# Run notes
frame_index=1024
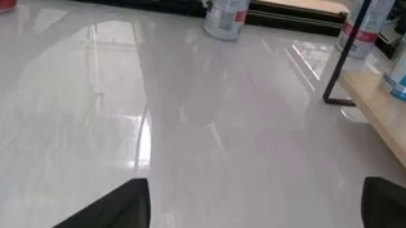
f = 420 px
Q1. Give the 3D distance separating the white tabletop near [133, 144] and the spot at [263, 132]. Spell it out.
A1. six inches

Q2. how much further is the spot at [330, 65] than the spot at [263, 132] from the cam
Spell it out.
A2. seven inches

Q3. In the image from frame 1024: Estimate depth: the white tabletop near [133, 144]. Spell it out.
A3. fifteen inches

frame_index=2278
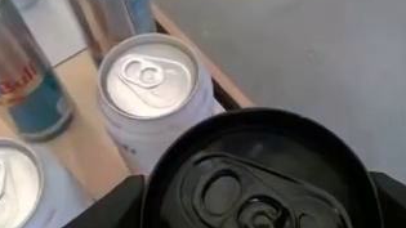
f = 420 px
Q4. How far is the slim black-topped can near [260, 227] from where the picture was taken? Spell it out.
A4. four inches

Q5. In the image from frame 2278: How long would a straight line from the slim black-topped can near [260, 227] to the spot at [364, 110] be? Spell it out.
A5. fifty inches

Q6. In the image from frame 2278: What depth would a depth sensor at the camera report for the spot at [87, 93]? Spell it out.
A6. fourteen inches

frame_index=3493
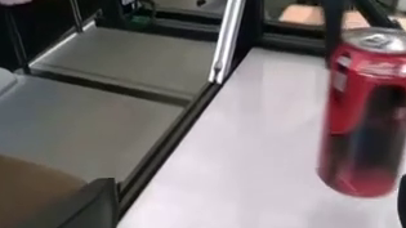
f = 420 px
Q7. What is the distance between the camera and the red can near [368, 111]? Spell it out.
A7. eleven inches

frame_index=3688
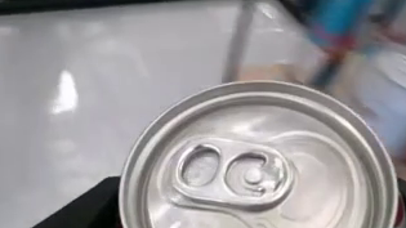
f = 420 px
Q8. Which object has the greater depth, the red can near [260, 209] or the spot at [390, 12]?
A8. the spot at [390, 12]

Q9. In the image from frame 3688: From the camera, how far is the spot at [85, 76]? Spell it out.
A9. nineteen inches

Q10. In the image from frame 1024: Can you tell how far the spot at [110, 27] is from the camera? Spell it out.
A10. twenty-three inches

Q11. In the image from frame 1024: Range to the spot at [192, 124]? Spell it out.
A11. seventeen inches

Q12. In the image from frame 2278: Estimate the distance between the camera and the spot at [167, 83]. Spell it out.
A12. nine inches

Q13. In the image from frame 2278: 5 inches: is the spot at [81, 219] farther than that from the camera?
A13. no

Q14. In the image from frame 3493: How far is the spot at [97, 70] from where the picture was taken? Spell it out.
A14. eighty-nine inches

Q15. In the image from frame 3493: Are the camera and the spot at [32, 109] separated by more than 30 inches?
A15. yes

